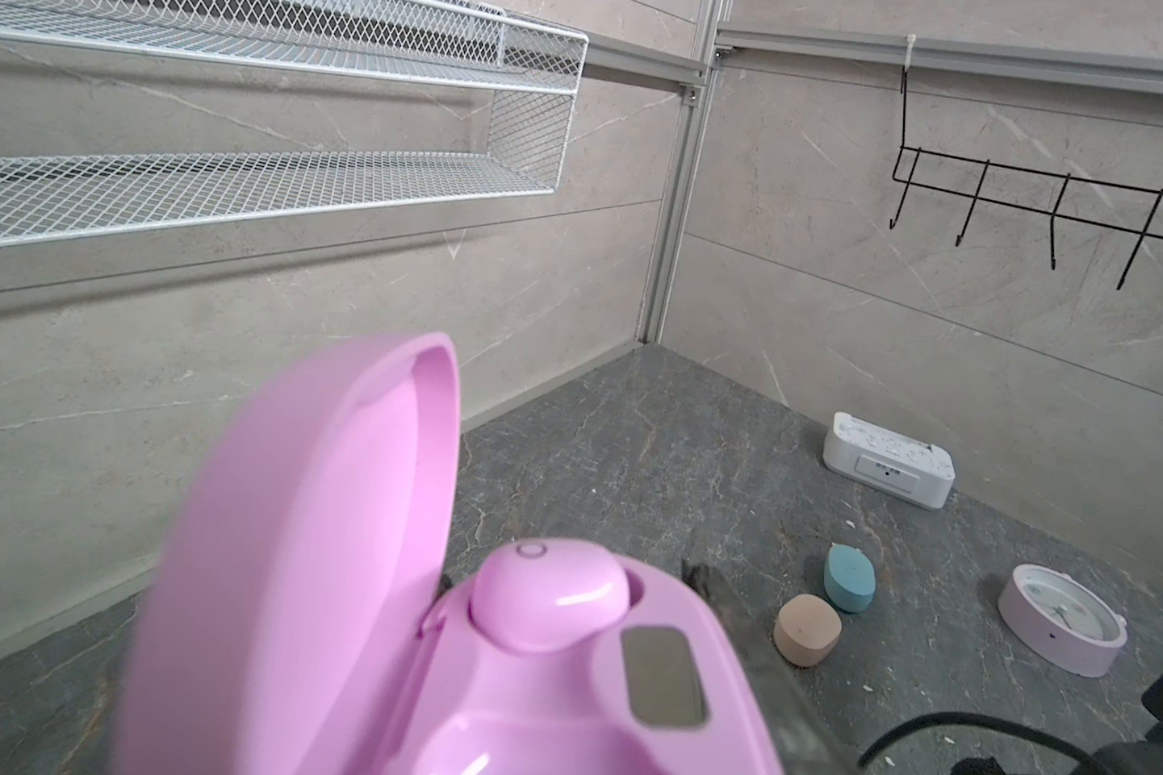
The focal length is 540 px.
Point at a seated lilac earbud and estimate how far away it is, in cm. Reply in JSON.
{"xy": [550, 588], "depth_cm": 6.9}
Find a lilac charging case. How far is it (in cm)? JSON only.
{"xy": [587, 702], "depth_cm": 5.8}
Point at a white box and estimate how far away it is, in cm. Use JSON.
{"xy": [878, 457], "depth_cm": 66.0}
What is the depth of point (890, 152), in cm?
73.2
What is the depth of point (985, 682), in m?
0.449
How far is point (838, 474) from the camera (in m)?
0.682
